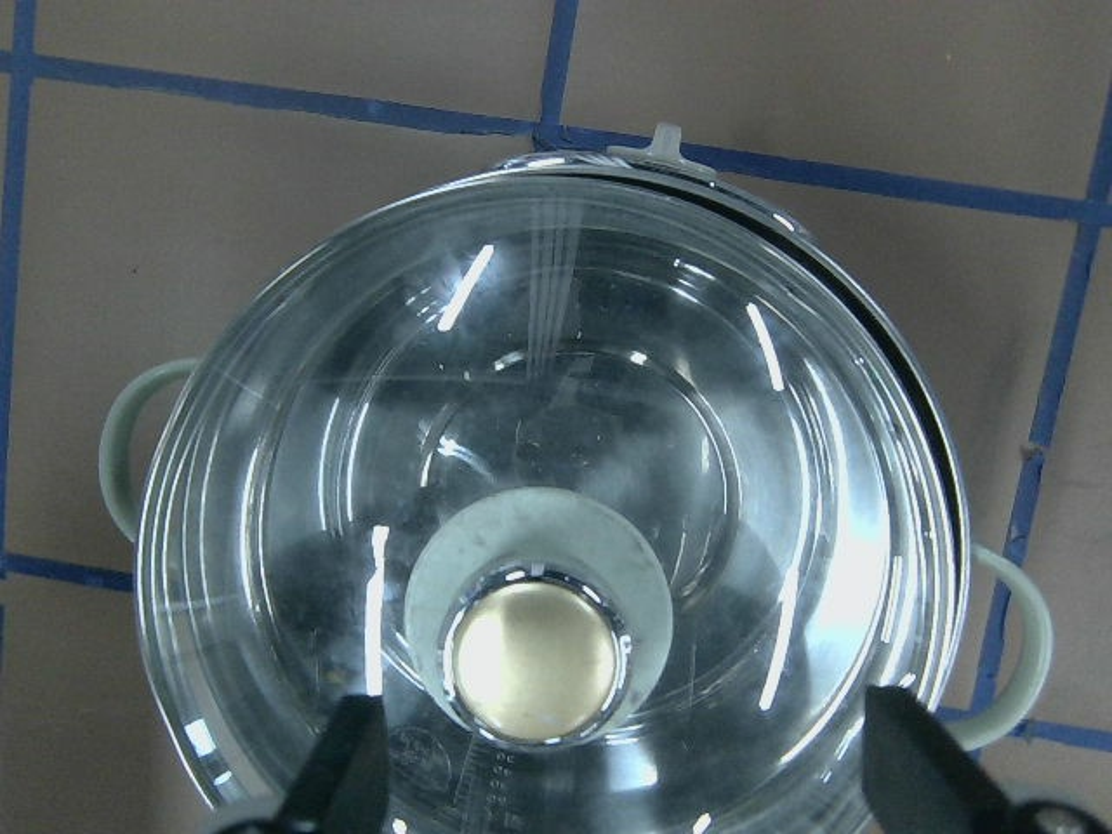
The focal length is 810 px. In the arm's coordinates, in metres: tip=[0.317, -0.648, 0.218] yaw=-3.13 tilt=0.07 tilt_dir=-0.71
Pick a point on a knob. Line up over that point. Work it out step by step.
Knob: pixel (537, 652)
Spot straight below the gripper: (617, 663)
Gap right in the picture ≈ -0.018 m
Gap up in the picture ≈ 0.003 m
Picture right, in the arm's axes = (cos(yaw), sin(yaw)) = (cos(-3.13), sin(-3.13)) = (-1.000, -0.012)
Picture up, in the arm's axes = (-sin(yaw), cos(yaw)) = (0.012, -1.000)
Move = gap right · picture right + gap up · picture up = -0.018 · (-1.000, -0.012) + 0.003 · (0.012, -1.000) = (0.018, -0.003) m
Target = tip + move = (0.317, -0.648) + (0.018, -0.003) = (0.335, -0.651) m
Distance to move = √(0.018² + (-0.003)²) = 0.018 m
Lined up before the move (within 0.02 m)? 0.018 < 0.02, so yes
